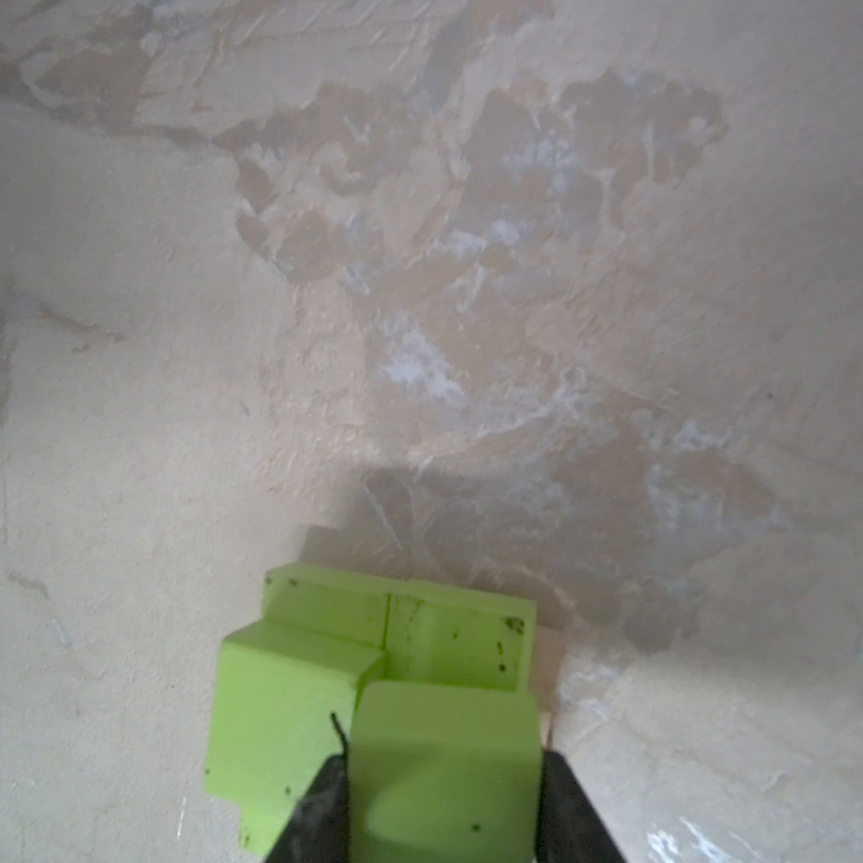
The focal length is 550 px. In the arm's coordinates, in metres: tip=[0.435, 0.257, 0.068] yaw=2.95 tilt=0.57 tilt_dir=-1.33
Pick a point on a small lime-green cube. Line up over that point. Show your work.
Small lime-green cube: at (444, 744)
Where the gripper would land: (437, 793)
Offset right in the image: about 0.004 m
Offset up in the image: about 0.012 m
Image right, in the arm's axes = (cos(yaw), sin(yaw)) = (cos(2.95), sin(2.95)) = (-0.982, 0.190)
Image up, in the arm's axes = (-sin(yaw), cos(yaw)) = (-0.190, -0.982)
Move = offset right * image right + offset up * image up = 0.004 * (-0.982, 0.190) + 0.012 * (-0.190, -0.982) = (-0.006, -0.011) m
Goal = tip + move = (0.435, 0.257) + (-0.006, -0.011) = (0.429, 0.246) m
Distance to move = sqrt((-0.006)^2 + (-0.011)^2) = 0.013 m
Already lined up (within 0.02 m)? 0.013 < 0.02, so yes
